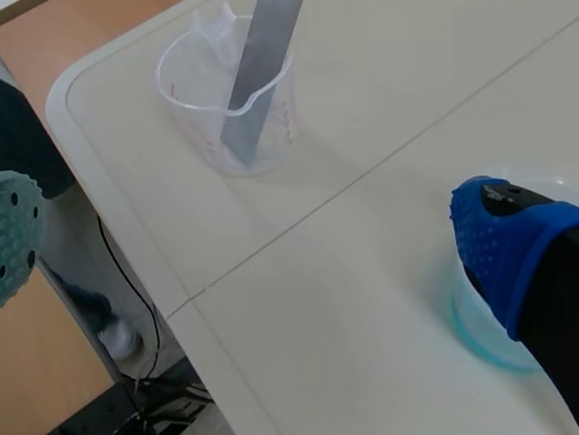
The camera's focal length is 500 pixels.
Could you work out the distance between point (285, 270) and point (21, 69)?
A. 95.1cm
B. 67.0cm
B
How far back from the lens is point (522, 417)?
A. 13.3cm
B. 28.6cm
B
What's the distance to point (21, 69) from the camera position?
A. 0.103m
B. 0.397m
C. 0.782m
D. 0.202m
C
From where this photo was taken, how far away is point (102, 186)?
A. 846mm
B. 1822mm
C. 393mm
C
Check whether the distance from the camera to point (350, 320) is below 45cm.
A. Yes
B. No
A
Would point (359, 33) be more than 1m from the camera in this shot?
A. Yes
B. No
B
